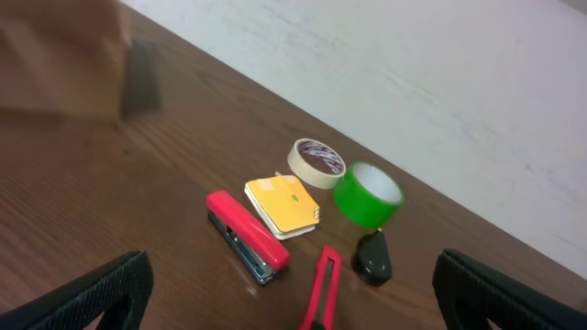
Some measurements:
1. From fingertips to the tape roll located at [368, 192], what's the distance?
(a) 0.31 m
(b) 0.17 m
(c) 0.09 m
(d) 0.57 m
a
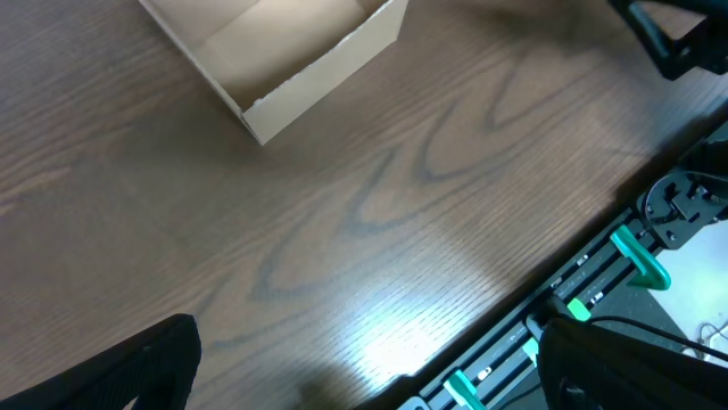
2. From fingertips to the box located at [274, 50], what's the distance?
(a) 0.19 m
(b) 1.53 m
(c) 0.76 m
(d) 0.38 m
d
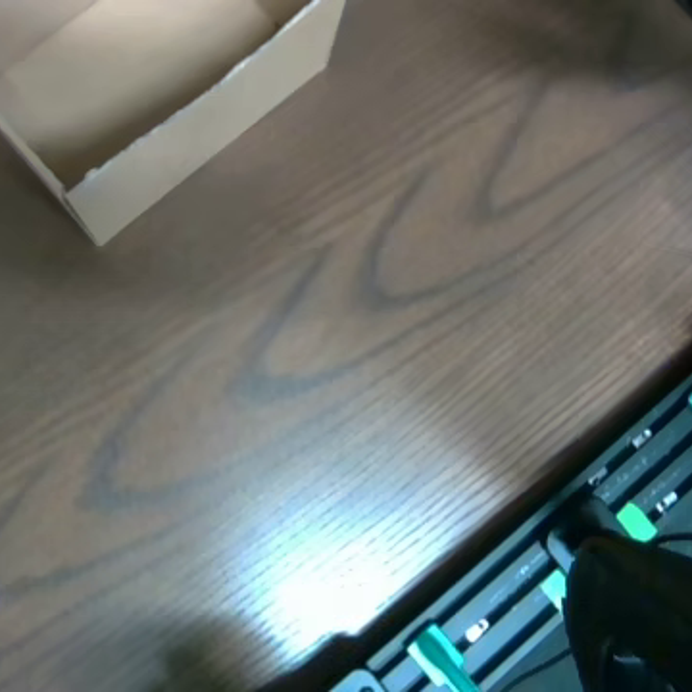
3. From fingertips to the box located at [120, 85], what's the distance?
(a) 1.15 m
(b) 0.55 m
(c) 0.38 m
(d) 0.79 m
c
